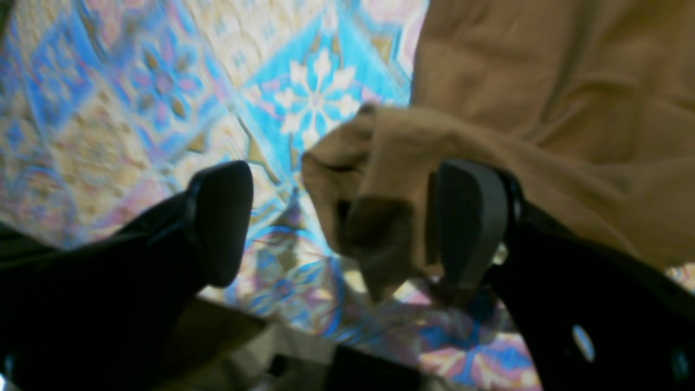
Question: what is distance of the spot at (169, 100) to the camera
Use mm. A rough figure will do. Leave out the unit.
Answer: 231

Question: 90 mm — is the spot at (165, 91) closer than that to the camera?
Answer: Nope

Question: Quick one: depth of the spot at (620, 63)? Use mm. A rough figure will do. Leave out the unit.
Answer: 150

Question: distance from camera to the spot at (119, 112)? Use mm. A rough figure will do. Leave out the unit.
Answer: 245

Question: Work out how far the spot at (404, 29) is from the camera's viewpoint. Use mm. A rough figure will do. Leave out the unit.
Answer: 181

